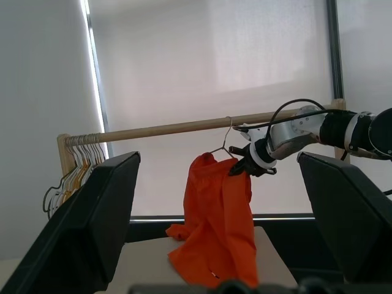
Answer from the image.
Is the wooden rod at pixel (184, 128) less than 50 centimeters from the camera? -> No
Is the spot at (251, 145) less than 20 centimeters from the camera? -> No
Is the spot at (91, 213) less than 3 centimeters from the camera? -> No
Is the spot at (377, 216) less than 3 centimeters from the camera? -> No
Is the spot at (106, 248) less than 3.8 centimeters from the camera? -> No
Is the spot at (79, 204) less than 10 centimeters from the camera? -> Yes
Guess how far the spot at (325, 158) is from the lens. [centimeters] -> 9.4
